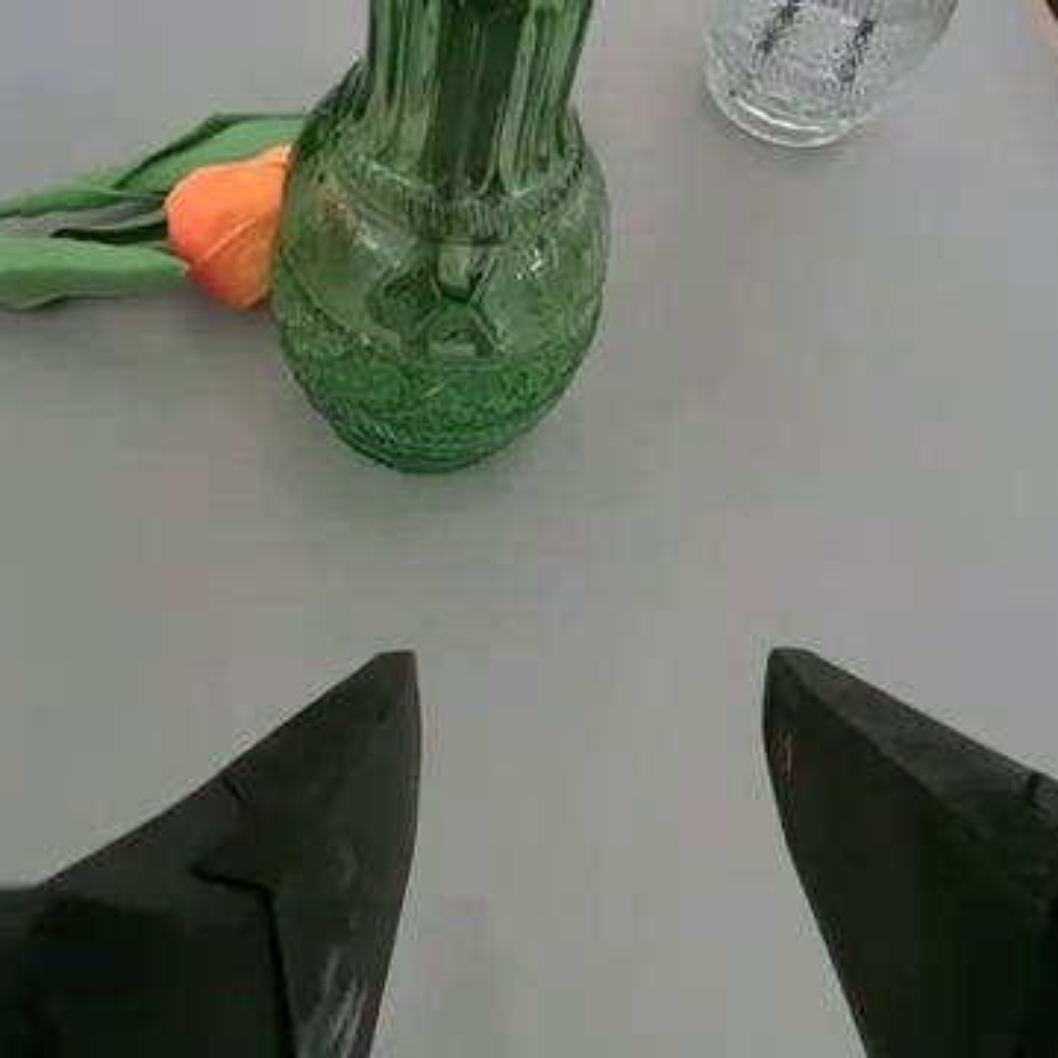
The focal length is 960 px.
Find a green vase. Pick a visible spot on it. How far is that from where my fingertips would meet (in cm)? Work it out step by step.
Where the fingertips would meet: at (600, 692), depth ≈ 10.9 cm
Green vase: at (442, 265), depth ≈ 17.8 cm
Forward = object depth − fingertip depth = 17.8 − 10.9 = 6.9 cm
Right of the fingertips ≈ -2.3 cm
Down from the fingertips ≈ -6.8 cm
Total distance = √(forward² + right² + down²) = √(6.9² + (-2.3)² + (-6.8)²) = 10.0 cm
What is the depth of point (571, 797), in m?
0.211
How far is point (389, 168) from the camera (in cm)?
16.8
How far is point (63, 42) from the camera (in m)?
0.287
